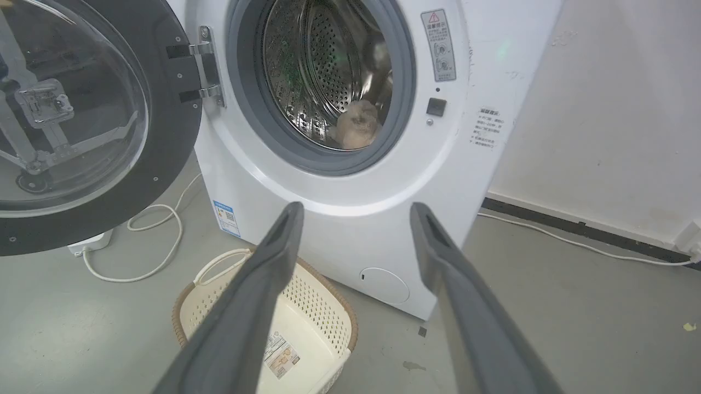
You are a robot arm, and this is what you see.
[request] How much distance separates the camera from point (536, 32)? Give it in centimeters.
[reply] About 25.9 cm from the camera.
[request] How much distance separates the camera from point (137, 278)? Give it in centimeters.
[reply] About 66.0 cm from the camera.
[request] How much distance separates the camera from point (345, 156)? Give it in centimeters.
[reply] About 50.5 cm from the camera.
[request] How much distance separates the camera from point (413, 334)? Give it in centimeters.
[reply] About 59.2 cm from the camera.
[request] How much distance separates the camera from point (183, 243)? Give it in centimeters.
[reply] About 76.3 cm from the camera.
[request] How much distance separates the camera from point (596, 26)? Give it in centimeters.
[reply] About 59.0 cm from the camera.
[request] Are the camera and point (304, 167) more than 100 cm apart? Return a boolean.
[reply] False
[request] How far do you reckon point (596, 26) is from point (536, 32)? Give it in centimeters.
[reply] I'd say 56.5 cm.
